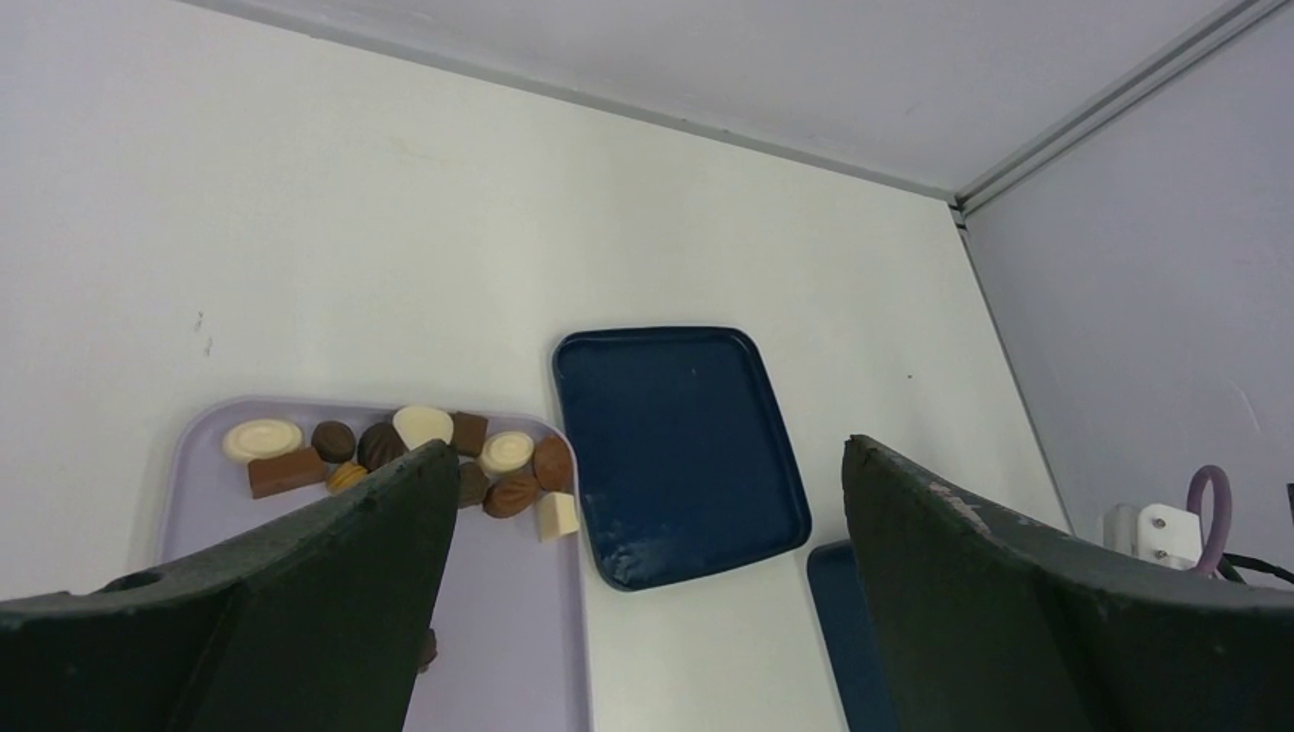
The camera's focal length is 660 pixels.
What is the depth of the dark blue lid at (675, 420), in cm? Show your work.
Real size ≈ 19.1 cm
Opposite edges: (657, 327), (707, 575)
Size in pixels = √((707 − 657)² + (575 − 327)²) = 253 px
Depth = focal length × real size ÷ size in pixels = 660 × 19.1 ÷ 253 = 49.8 cm
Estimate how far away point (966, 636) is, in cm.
8.9
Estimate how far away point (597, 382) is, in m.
0.48
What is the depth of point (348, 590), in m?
0.09
